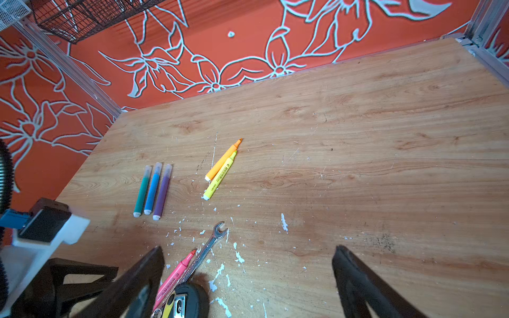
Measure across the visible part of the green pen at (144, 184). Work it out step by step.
True size ~ 13.5 cm
Opposite edges: (136, 217), (149, 165)
Size in pixels = sqrt((149 - 136)**2 + (217 - 165)**2) = 54 px
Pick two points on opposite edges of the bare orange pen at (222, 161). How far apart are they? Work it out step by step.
True size ~ 12.5 cm
Opposite edges: (206, 180), (242, 138)
Size in pixels = sqrt((242 - 206)**2 + (180 - 138)**2) = 55 px
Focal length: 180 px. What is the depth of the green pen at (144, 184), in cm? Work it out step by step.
Distance = focal length * true size / size in pixels = 180 * 13.5 / 54 = 45.0 cm
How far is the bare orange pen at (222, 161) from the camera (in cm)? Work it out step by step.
Distance = focal length * true size / size in pixels = 180 * 12.5 / 55 = 40.9 cm
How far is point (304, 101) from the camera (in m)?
0.45
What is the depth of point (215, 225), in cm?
33.2
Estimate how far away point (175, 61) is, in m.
0.60
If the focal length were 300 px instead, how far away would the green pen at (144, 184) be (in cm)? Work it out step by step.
Distance = focal length * true size / size in pixels = 300 * 13.5 / 54 = 75.0 cm
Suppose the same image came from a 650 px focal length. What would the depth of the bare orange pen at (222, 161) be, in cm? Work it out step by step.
Distance = focal length * true size / size in pixels = 650 * 12.5 / 55 = 147.7 cm
